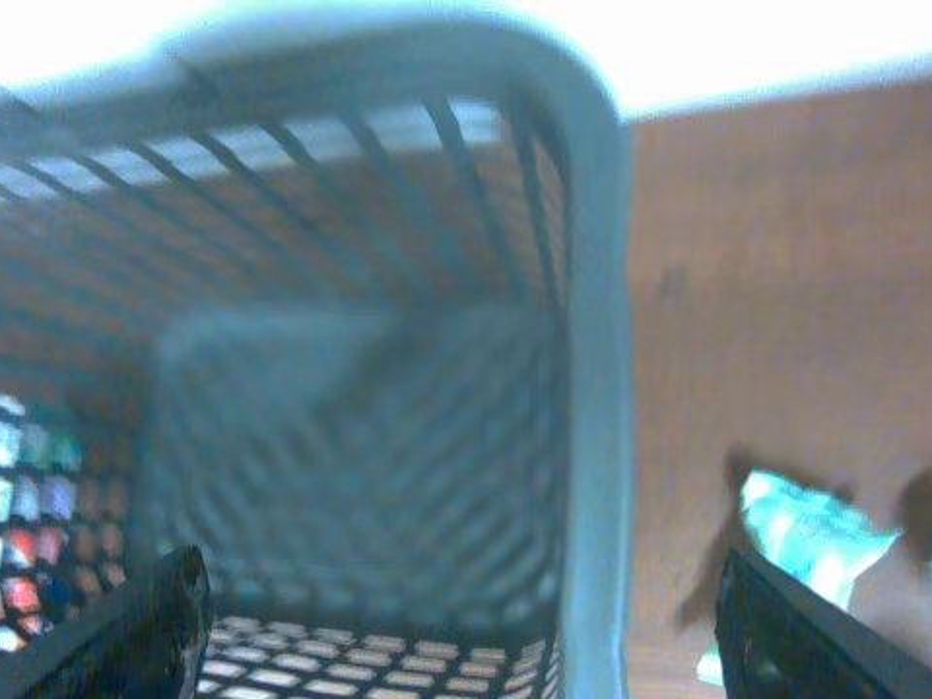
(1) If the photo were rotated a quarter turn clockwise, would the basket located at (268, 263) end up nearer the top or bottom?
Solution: top
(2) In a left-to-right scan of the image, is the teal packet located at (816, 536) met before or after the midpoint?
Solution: after
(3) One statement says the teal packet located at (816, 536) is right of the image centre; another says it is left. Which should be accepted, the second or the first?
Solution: the first
